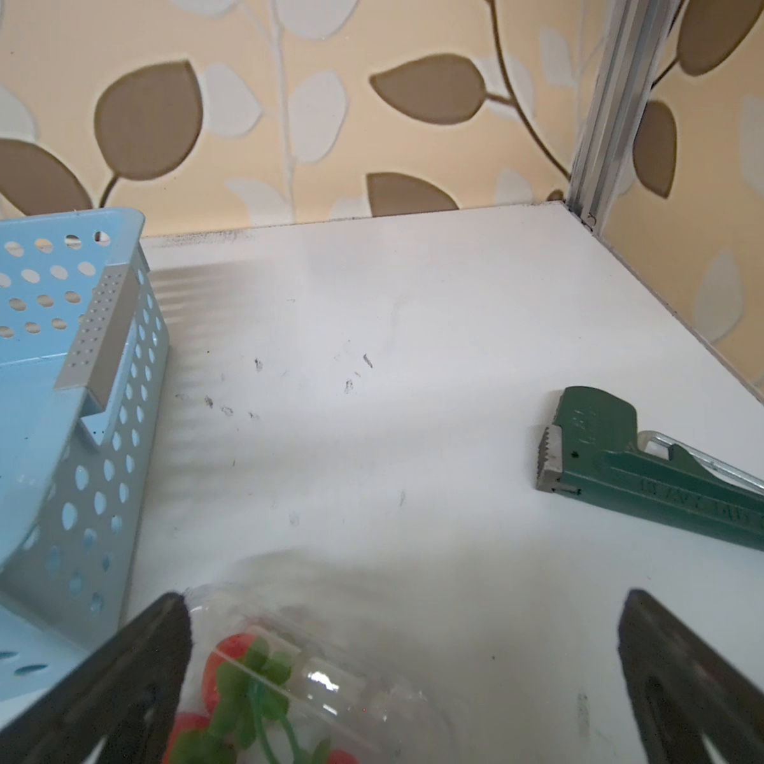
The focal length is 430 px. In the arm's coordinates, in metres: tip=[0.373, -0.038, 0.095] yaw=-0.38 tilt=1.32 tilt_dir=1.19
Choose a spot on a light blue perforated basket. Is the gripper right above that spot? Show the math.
Light blue perforated basket: at (93, 463)
Spot straight below the gripper: (395, 727)
Gap right in the picture ≈ -0.115 m
Gap up in the picture ≈ 0.065 m
Picture right, in the arm's axes = (cos(yaw), sin(yaw)) = (cos(-0.38), sin(-0.38)) = (0.929, -0.371)
Picture up, in the arm's axes = (-sin(yaw), cos(yaw)) = (0.371, 0.929)
Move = gap right × picture right + gap up × picture up = -0.115 × (0.929, -0.371) + 0.065 × (0.371, 0.929) = (-0.083, 0.103) m
Target = tip + move = (0.373, -0.038) + (-0.083, 0.103) = (0.290, 0.065) m
Length of the move = √((-0.083)² + 0.103²) = 0.132 m
Lined up (within 0.02 m)? 0.132 ≥ 0.02, so no
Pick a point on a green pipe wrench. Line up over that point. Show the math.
Green pipe wrench: at (668, 469)
Spot straight below the gripper: (395, 727)
Gap right in the picture ≈ 0.132 m
Gap up in the picture ≈ 0.091 m
Picture right, in the arm's axes = (cos(yaw), sin(yaw)) = (cos(-0.38), sin(-0.38)) = (0.929, -0.371)
Picture up, in the arm's axes = (-sin(yaw), cos(yaw)) = (0.371, 0.929)
Move = gap right × picture right + gap up × picture up = 0.132 × (0.929, -0.371) + 0.091 × (0.371, 0.929) = (0.156, 0.036) m
Target = tip + move = (0.373, -0.038) + (0.156, 0.036) = (0.529, -0.002) m
Length of the move = √(0.156² + 0.036²) = 0.160 m
Lined up already (within 0.02 m)? 0.160 ≥ 0.02, so no
